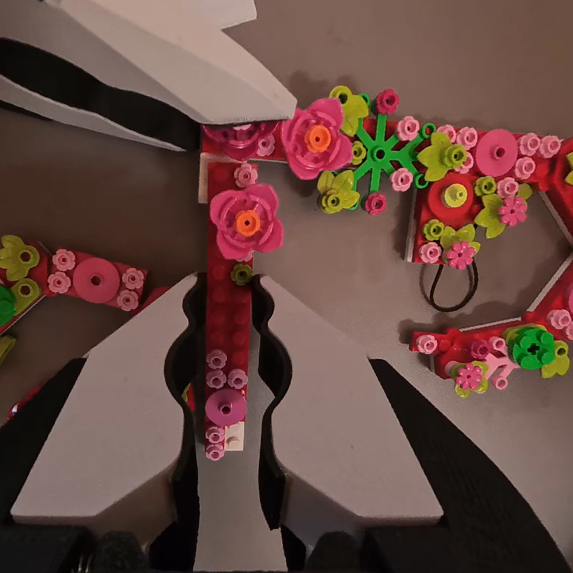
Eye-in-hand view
Depth reading at the large red flower assembly at (x=489, y=161)?
About 15.8 centimeters.

Depth reading at point (x=206, y=208)?
About 15.9 centimeters.

Depth reading at the red lego strip at (x=228, y=319)?
About 15.0 centimeters.

Depth reading at point (x=570, y=218)?
About 17.4 centimeters.

Depth reading at point (x=451, y=34)?
About 16.8 centimeters.

